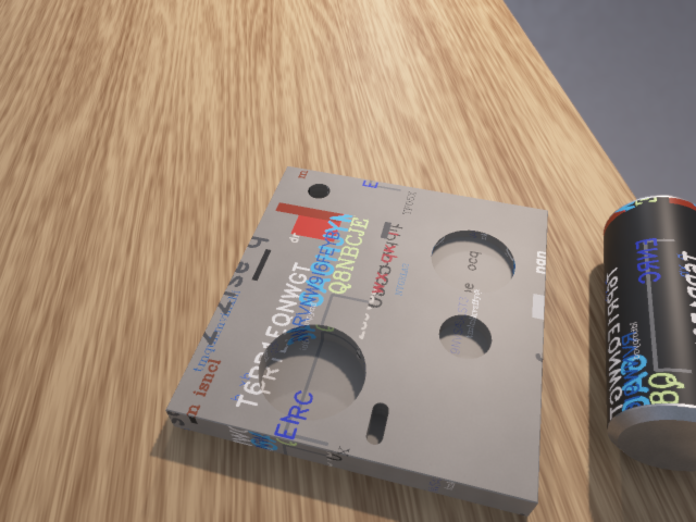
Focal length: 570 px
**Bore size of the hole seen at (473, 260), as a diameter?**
1.8 in

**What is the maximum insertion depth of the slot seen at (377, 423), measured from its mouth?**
0.5 in

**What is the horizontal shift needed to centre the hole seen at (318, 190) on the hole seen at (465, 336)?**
5.2 in

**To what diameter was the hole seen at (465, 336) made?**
1.0 in

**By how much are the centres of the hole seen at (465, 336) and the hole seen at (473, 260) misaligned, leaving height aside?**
2.0 in

